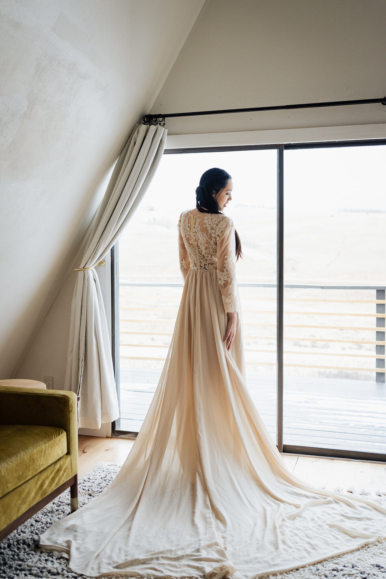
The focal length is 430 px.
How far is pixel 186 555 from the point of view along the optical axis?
175cm

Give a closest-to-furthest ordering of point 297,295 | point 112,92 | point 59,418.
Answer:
point 59,418, point 112,92, point 297,295

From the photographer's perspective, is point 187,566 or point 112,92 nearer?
point 187,566

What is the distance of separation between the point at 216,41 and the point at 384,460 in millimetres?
3018

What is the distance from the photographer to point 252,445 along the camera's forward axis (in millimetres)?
2354

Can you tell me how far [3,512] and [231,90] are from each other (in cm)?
273

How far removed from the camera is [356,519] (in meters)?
2.03

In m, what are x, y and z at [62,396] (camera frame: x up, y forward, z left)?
(-0.52, 2.12, 0.64)

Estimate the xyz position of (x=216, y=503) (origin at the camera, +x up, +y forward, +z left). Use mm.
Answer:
(-1011, 2055, -111)

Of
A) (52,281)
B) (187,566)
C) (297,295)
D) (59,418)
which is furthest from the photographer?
(297,295)

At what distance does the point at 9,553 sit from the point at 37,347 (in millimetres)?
1703

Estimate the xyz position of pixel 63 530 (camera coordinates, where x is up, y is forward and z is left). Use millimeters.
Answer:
(-1076, 1943, 579)

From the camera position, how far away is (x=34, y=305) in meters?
3.08

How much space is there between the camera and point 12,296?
109 inches

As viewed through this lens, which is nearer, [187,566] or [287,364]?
[187,566]

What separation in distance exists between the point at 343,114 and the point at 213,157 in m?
0.91

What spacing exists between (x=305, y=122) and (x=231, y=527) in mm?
2400

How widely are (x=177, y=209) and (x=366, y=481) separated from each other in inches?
94.6

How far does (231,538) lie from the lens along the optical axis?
1869 mm

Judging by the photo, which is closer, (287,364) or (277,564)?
(277,564)

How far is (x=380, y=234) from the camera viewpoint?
395 cm

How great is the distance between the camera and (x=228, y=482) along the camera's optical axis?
2186 millimetres

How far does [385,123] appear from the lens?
8.95 ft
